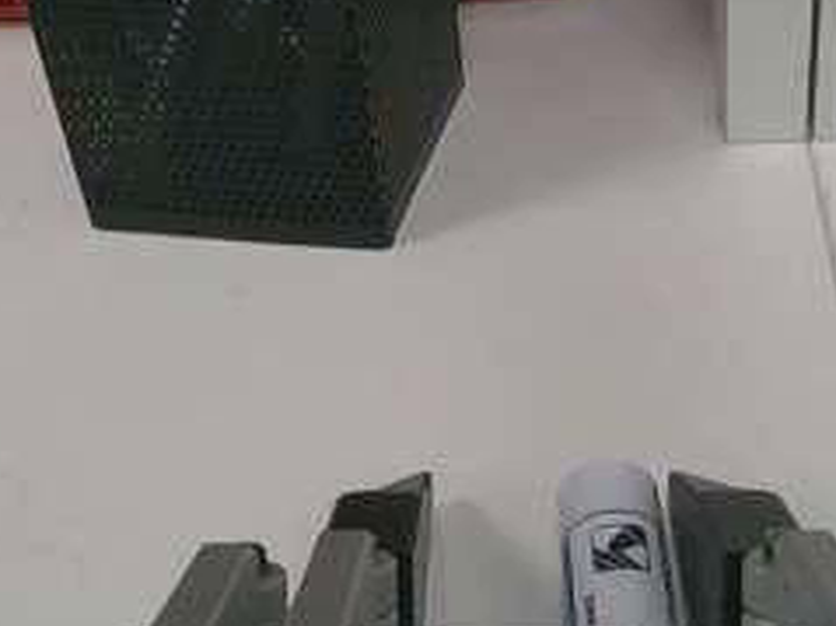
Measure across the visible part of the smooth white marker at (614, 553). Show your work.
Actual span ≈ 1.6 cm
Edge pixels: (560, 557), (665, 550)
Span in pixels = √((665 - 560)² + (557 - 550)²) = 105 px
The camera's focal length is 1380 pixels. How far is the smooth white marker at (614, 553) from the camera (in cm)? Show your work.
Distance from the camera = focal length × actual span / span in pixels = 1380 × 1.6 / 105 = 21.0 cm
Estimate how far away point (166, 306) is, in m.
0.288
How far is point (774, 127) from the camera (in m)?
0.315
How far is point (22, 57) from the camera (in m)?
0.385
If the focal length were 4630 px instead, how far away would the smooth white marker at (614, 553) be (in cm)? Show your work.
Distance from the camera = focal length × actual span / span in pixels = 4630 × 1.6 / 105 = 70.6 cm
